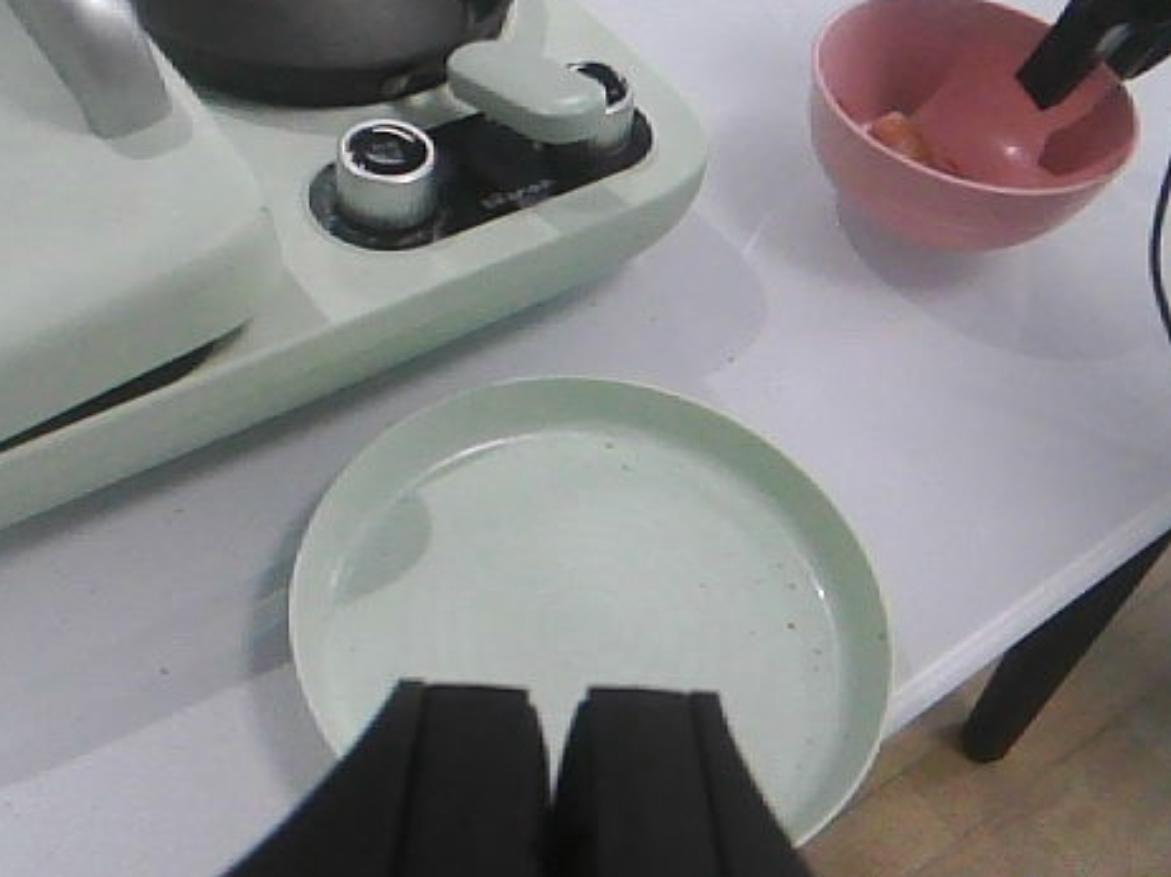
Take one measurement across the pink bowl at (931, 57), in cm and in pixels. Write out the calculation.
Actual span ≈ 13.5 cm
Edge pixels: (812, 121), (1136, 121)
Span in pixels = 1136 − 812 = 324 px
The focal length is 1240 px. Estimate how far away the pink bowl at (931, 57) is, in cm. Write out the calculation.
Depth = focal length × actual span / span in pixels = 1240 × 13.5 / 324 = 51.7 cm
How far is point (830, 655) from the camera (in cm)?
39.8
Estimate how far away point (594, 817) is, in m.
0.093
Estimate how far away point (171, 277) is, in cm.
33.4
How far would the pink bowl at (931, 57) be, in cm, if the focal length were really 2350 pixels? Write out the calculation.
Depth = focal length × actual span / span in pixels = 2350 × 13.5 / 324 = 97.9 cm
